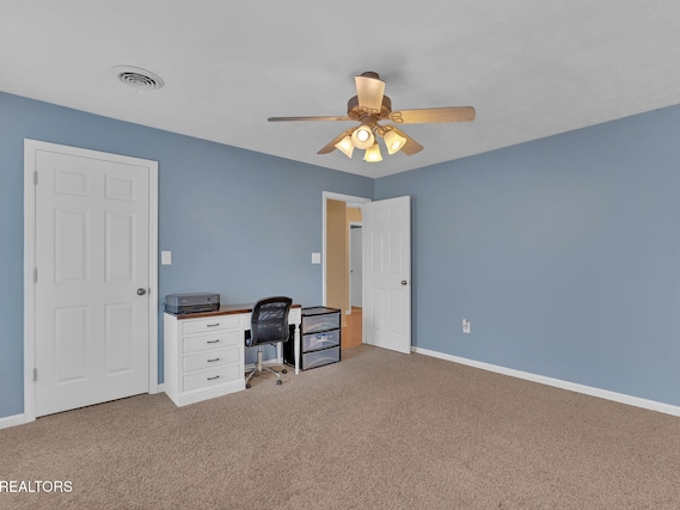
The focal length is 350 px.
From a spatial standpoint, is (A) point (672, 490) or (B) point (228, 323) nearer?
(A) point (672, 490)

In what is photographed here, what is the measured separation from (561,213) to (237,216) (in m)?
3.27

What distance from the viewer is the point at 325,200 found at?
4567 millimetres

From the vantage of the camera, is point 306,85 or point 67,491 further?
point 306,85

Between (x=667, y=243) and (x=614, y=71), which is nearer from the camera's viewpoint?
(x=614, y=71)

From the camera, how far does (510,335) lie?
3.67 m

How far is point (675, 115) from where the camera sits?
2.70 meters

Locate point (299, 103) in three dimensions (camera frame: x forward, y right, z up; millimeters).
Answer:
(2696, -312, 1168)

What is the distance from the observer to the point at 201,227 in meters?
3.53

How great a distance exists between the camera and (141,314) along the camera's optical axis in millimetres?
3142

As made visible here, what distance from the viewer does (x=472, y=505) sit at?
173 cm

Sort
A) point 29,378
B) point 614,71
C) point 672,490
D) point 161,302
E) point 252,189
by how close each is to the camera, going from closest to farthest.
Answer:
point 672,490 < point 614,71 < point 29,378 < point 161,302 < point 252,189

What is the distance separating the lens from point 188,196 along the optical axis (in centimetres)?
344

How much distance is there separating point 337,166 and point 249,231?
4.75ft

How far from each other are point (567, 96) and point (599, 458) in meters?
2.47

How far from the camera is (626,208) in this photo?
2930mm

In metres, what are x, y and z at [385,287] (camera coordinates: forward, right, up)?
(4.73, 0.62, -0.44)

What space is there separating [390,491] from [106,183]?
3.10 m

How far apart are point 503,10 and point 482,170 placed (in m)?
2.41

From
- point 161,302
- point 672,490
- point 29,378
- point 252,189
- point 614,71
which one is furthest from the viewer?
point 252,189

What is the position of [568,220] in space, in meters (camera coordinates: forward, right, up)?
(3.28, 2.17, 0.33)

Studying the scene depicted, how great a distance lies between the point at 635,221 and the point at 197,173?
13.1 feet

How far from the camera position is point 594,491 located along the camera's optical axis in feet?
6.00
